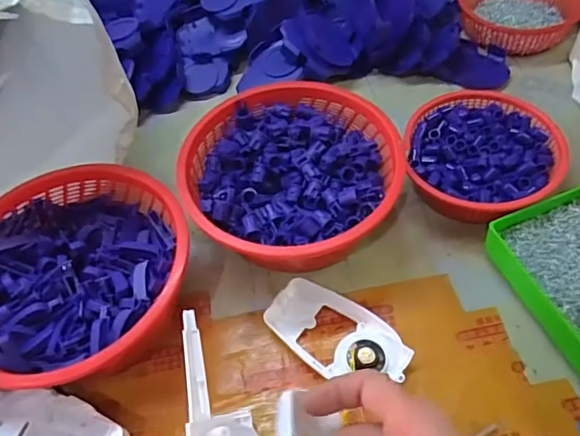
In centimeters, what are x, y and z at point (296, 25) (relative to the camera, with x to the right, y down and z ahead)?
(0.7, -20.7, 55.1)

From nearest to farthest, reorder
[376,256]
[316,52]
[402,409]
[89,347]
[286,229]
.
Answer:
[402,409] → [89,347] → [286,229] → [376,256] → [316,52]

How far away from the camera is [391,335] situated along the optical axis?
38.6 centimetres

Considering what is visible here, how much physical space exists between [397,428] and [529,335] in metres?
0.178

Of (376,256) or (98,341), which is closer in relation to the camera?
(98,341)

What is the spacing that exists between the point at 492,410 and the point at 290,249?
7.29 inches

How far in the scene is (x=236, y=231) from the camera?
39.4 centimetres

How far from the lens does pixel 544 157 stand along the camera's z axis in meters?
0.440

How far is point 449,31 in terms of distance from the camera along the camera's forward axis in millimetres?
555

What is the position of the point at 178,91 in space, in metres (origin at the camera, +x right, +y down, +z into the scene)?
(-0.124, -0.140, 0.567)

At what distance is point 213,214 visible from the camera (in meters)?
0.400

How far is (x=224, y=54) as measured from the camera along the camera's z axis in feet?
1.918

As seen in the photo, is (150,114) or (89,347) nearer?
(89,347)

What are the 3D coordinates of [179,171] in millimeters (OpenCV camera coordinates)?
(-90, -38, 415)

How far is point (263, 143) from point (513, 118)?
23.3 cm

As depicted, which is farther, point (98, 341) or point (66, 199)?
point (66, 199)

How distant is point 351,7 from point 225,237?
0.326 m

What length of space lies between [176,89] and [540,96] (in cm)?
39.1

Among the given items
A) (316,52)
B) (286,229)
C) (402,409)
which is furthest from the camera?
(316,52)

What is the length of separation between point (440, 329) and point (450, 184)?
120 mm

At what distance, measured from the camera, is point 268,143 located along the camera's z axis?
1.472ft

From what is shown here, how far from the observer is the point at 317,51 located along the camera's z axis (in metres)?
0.546

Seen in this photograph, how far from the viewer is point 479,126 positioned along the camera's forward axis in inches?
18.63
